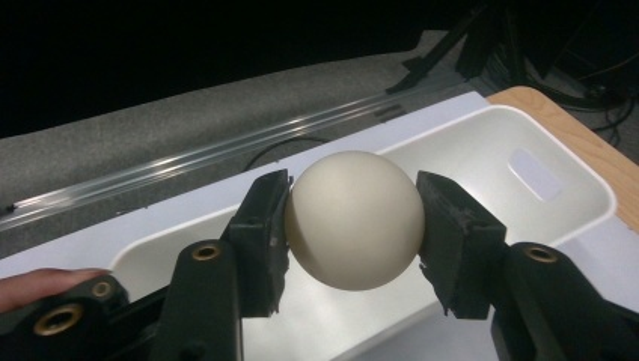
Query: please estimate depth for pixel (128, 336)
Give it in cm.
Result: ~6.4 centimetres.
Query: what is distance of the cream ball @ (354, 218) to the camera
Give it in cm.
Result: ~8.3 centimetres.
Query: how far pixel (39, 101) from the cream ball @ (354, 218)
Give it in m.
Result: ~1.325 metres.
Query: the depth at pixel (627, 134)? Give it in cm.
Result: ~121.2 centimetres.
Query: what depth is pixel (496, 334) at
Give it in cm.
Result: ~6.8 centimetres.
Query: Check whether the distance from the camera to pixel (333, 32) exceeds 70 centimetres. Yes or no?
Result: Yes.
